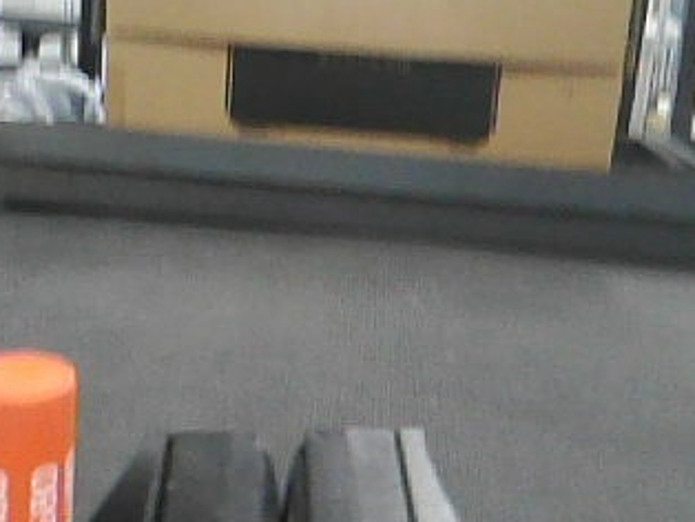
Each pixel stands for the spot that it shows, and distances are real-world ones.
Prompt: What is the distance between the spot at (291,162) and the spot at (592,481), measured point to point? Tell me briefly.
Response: Roughly 466 millimetres in a straight line.

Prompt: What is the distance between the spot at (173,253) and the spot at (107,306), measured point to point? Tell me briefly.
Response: Roughly 145 millimetres in a straight line.

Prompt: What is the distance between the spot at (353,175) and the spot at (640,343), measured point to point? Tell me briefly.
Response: Roughly 297 millimetres in a straight line.

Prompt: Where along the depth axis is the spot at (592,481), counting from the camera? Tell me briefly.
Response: 556 millimetres from the camera.

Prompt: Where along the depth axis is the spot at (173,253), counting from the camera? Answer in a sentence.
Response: Its depth is about 879 millimetres.

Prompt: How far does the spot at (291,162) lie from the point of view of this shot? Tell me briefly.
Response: Roughly 946 millimetres from the viewpoint.

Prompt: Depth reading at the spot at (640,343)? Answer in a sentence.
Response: It's 761 millimetres away.

